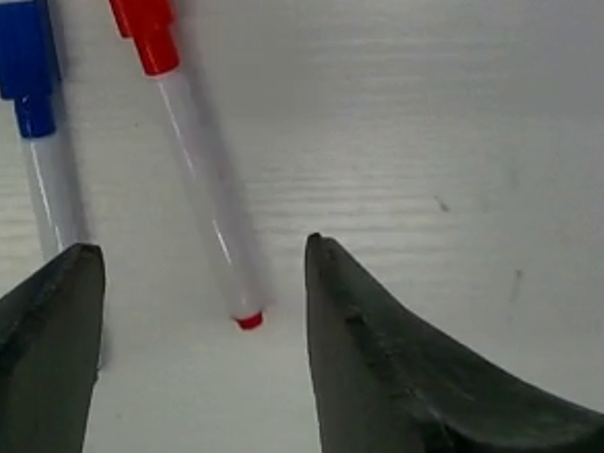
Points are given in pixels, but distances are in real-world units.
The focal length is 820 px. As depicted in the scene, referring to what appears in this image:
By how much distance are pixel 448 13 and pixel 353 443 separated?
12.5cm

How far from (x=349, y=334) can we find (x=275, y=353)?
0.426 ft

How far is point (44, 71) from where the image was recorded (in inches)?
7.33

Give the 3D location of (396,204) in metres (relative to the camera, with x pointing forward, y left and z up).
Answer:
(0.216, -0.024, 0.006)

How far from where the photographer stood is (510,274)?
8.97 inches

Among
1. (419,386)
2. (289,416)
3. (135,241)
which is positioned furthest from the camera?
(289,416)

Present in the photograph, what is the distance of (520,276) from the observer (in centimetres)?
22.8

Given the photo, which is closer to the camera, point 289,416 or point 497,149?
point 497,149

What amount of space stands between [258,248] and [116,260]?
0.124ft

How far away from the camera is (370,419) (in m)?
0.090

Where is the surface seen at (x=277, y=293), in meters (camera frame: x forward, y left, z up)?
(0.223, 0.007, -0.018)

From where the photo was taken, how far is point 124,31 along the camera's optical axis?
0.606 feet

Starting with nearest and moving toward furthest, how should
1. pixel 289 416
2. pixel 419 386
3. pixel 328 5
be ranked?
pixel 419 386 < pixel 328 5 < pixel 289 416

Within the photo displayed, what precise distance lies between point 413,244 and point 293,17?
6.9cm

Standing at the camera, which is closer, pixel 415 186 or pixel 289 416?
pixel 415 186

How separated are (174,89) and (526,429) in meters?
0.145

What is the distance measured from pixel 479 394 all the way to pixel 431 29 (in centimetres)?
13.3

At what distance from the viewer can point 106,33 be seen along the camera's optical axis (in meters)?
0.190

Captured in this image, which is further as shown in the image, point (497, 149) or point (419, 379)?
point (497, 149)

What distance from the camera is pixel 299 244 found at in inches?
8.58

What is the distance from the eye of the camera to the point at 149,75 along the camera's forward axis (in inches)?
7.56

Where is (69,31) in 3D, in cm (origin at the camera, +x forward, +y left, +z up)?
(18.9, 5.6, 4.7)

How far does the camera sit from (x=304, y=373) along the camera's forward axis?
235 mm
